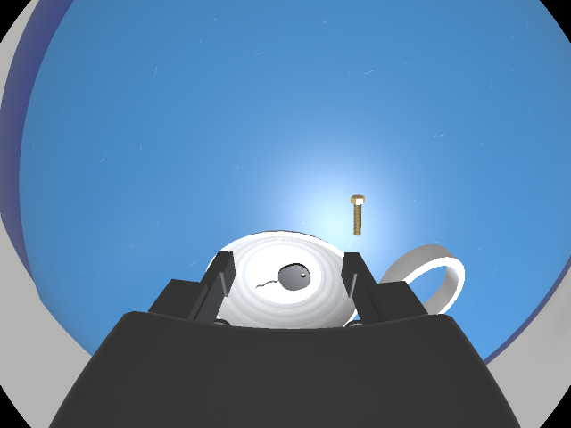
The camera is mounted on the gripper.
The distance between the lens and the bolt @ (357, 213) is 143 millimetres.
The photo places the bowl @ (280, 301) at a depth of 179 millimetres.
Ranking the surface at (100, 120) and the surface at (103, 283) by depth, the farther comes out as the surface at (103, 283).
